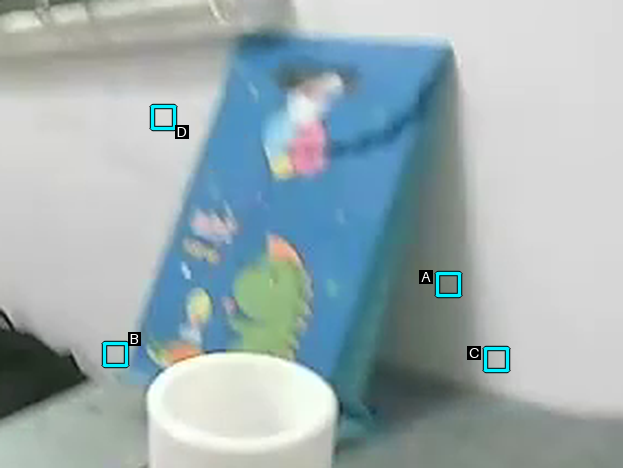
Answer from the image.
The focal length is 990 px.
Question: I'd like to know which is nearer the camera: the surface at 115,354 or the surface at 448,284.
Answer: Pretty sure it's the surface at 448,284.

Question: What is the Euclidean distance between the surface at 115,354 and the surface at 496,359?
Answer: Straight line: 545 millimeters.

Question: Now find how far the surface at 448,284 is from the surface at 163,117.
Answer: Close to 337 millimeters.

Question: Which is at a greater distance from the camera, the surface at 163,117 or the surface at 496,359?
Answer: Farther: the surface at 163,117

